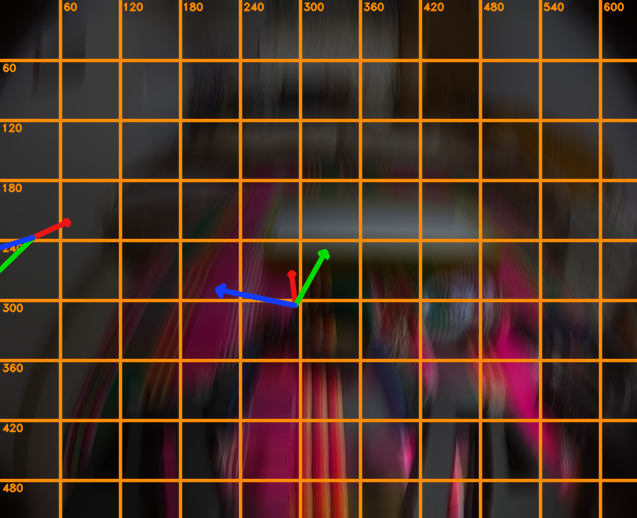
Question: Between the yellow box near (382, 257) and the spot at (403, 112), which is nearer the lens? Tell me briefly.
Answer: The yellow box near (382, 257), by the look of it.

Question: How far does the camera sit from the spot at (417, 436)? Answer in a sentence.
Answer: Its depth is about 63 millimeters.

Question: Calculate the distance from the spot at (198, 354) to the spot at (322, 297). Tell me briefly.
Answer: About 113 millimeters.

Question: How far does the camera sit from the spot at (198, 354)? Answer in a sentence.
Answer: It's about 175 millimeters away.

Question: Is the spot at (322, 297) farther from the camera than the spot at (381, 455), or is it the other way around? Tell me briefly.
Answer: The spot at (322, 297), by depth.

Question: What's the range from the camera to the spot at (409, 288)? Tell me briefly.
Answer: Estimated at 230 millimeters.

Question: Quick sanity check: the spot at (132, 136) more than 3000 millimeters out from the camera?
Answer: No

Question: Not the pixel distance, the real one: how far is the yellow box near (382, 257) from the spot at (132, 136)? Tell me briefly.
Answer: 1879 millimeters or so.

